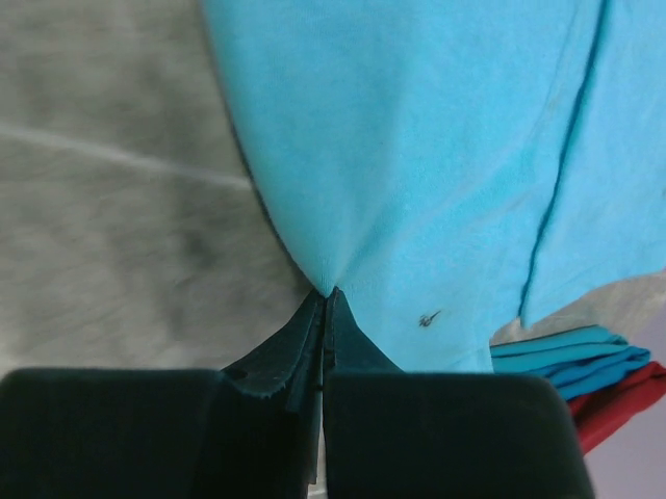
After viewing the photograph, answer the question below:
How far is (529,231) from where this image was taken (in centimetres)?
19.6

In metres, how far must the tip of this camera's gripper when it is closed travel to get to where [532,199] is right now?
0.103

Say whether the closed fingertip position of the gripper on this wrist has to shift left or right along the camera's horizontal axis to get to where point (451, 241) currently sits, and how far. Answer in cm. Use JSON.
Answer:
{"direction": "right", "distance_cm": 5.1}

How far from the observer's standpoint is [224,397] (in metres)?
0.036

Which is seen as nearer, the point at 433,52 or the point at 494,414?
the point at 494,414

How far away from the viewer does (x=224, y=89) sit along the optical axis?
9.5 cm

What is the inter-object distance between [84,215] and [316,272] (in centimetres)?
7.2

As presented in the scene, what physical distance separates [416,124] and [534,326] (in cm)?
20.2

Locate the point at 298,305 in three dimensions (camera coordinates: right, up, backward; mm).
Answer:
(-16, -22, -154)

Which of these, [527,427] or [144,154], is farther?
[144,154]

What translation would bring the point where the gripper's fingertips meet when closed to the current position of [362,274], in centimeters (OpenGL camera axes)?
(1.3, 0.8, -0.7)

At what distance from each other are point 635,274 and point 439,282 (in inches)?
7.77

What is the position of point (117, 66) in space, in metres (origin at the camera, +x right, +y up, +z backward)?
(-0.046, 0.037, -0.083)

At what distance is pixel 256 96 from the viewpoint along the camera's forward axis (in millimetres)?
98

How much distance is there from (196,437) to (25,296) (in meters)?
0.102

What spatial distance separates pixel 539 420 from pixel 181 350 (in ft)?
0.437

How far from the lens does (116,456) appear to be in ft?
0.098

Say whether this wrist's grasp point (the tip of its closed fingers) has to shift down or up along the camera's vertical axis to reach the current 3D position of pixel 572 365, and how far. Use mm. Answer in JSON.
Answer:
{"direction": "down", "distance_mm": 66}

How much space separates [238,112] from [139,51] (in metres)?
0.024

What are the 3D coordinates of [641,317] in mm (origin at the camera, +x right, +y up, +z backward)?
(277, -65, -374)

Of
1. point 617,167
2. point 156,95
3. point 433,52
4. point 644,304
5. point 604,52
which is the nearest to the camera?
point 156,95

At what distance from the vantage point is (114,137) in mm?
91

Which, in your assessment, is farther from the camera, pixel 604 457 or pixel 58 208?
pixel 604 457

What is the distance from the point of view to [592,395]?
281mm

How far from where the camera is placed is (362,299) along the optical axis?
16.6cm

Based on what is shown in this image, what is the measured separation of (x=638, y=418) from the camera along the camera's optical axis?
42.7cm

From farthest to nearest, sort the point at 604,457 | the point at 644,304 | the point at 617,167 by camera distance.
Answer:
the point at 604,457 → the point at 644,304 → the point at 617,167
